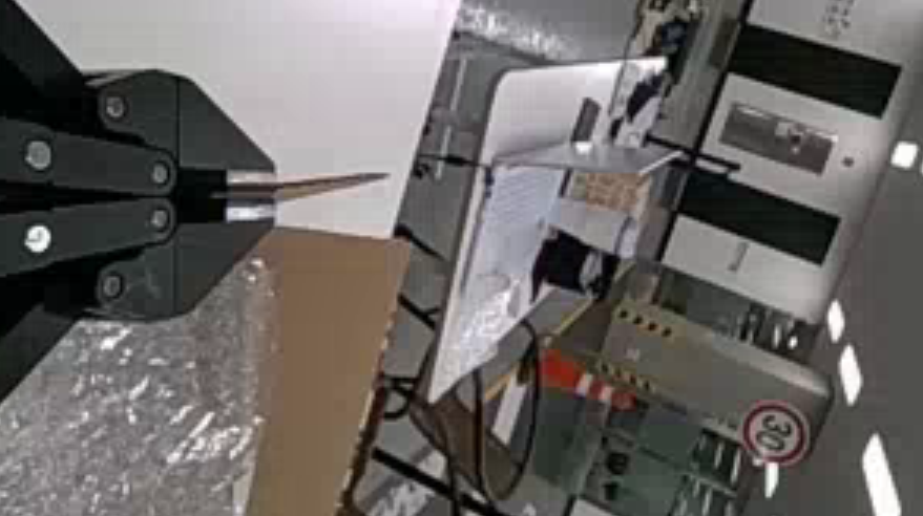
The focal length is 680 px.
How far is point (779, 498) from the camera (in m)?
8.225
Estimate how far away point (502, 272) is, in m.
1.253
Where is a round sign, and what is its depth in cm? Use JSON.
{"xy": [776, 435], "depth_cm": 461.5}
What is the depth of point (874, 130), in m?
9.404
